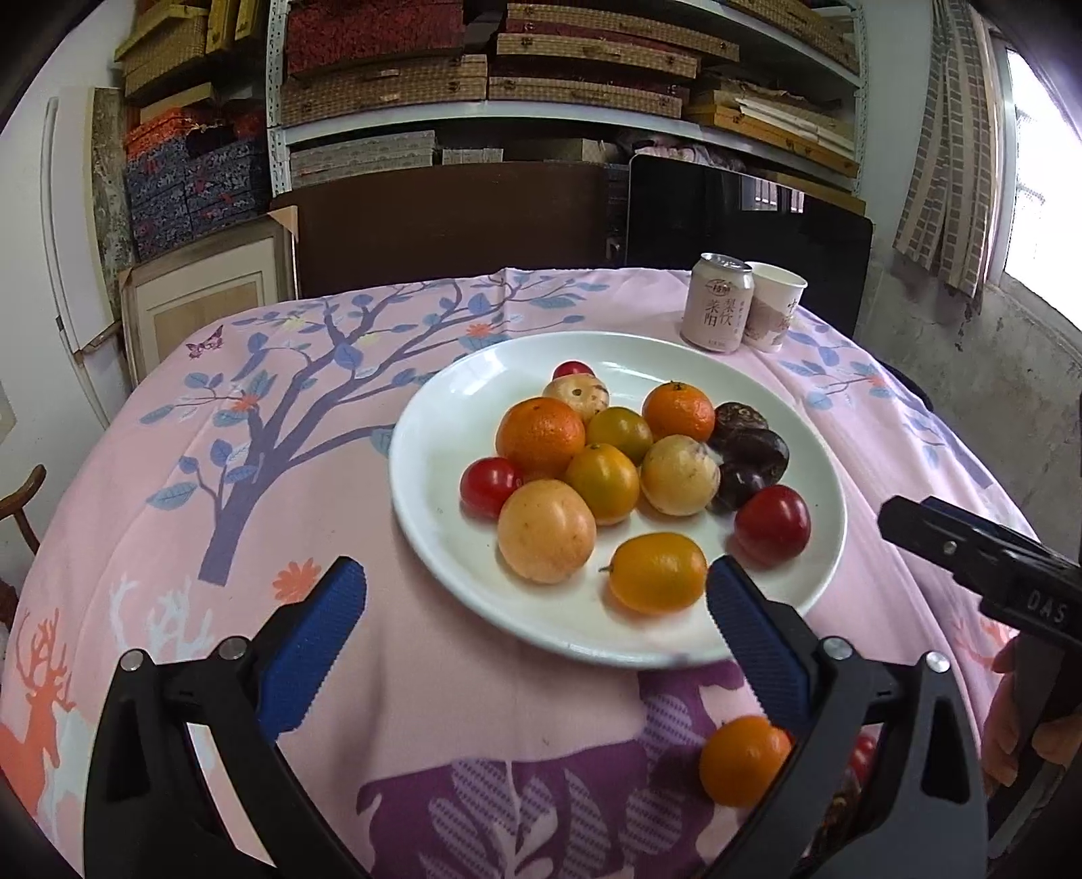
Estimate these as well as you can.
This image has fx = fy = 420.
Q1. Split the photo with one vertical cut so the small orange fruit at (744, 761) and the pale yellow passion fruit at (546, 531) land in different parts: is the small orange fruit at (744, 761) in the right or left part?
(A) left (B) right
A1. (B)

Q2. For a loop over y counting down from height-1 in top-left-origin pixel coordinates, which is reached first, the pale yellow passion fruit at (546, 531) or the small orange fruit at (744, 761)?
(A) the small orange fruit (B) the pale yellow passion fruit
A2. (A)

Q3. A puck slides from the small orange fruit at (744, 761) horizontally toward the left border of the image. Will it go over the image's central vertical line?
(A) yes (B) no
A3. (A)

